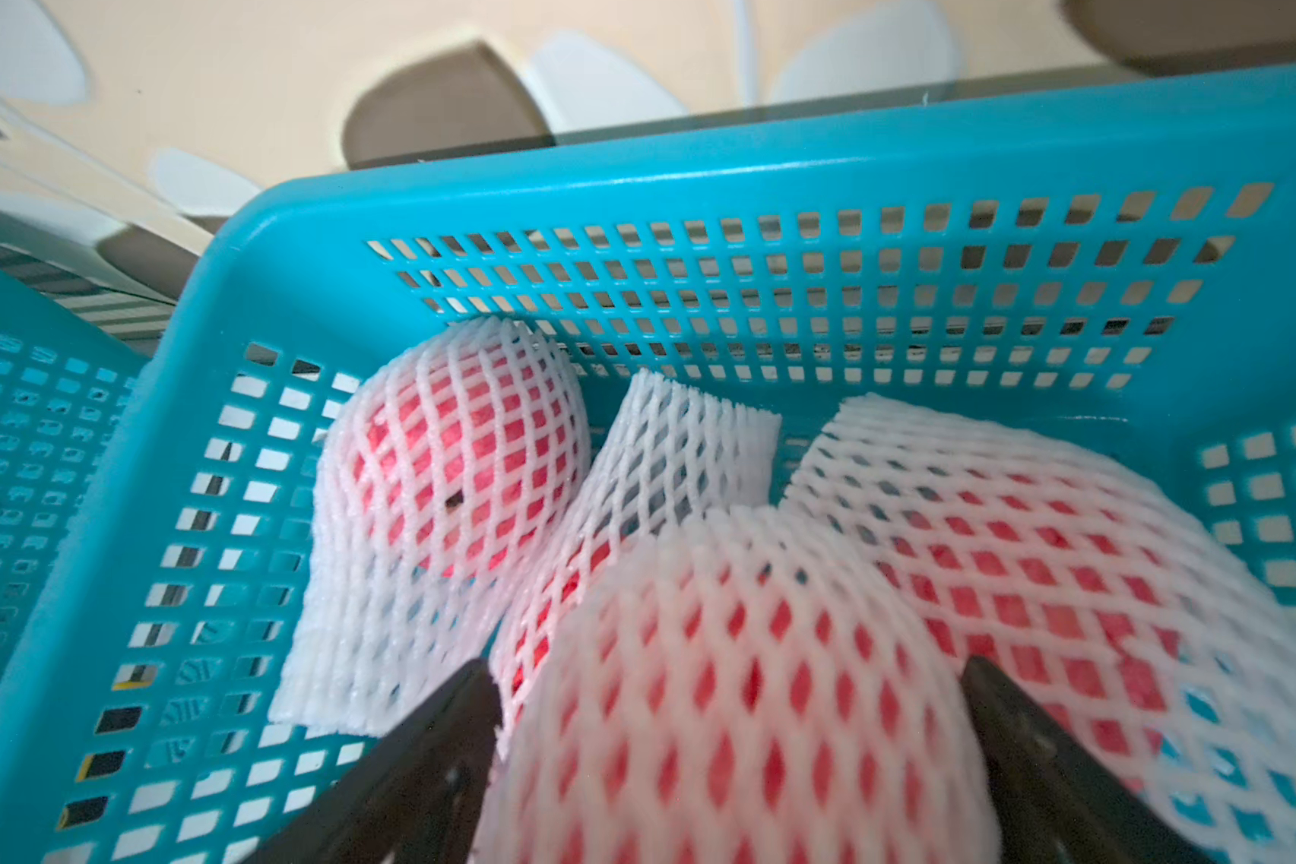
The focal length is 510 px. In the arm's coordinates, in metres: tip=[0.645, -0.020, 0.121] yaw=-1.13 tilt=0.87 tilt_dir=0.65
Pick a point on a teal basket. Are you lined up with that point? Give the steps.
Teal basket: at (1139, 270)
Where the gripper would land if it went straight down: (720, 690)
Gap right in the picture ≈ 0.102 m
Gap up in the picture ≈ 0.090 m
Picture right, in the arm's axes = (cos(yaw), sin(yaw)) = (cos(-1.13), sin(-1.13)) = (0.427, -0.904)
Picture up, in the arm's axes = (-sin(yaw), cos(yaw)) = (0.904, 0.427)
Move = gap right × picture right + gap up × picture up = 0.102 × (0.427, -0.904) + 0.090 × (0.904, 0.427) = (0.125, -0.054) m
Target = tip + move = (0.645, -0.020) + (0.125, -0.054) = (0.770, -0.074) m
Distance to move = √(0.125² + (-0.054)²) = 0.136 m
Lined up (within 0.02 m)? 0.136 ≥ 0.02, so no
